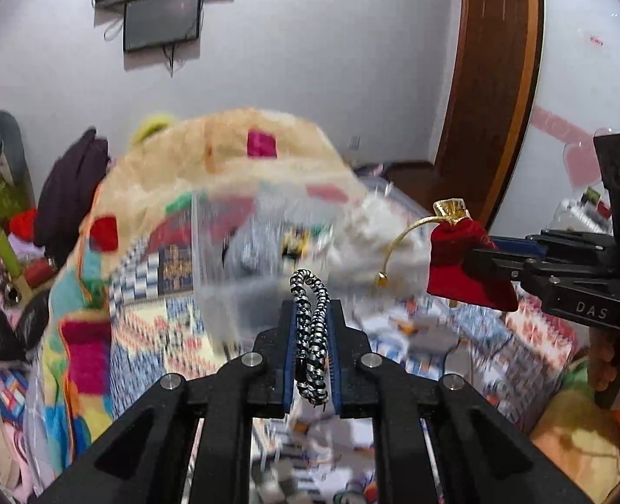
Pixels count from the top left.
If I'm looking through this camera, how far away is the spot at (526, 359)?
Answer:
0.211 m.
For this image, determine the depth of the spot at (267, 107).
Answer:
1.366 m.
What distance is the spot at (113, 400) from the camera at?
Answer:
0.152 m.
I'm checking: the spot at (162, 218) further than 0.4 m from the camera? Reply YES or NO.
Answer:
YES.
The spot at (375, 22) is how far from the camera?
Answer:
1.205 m.
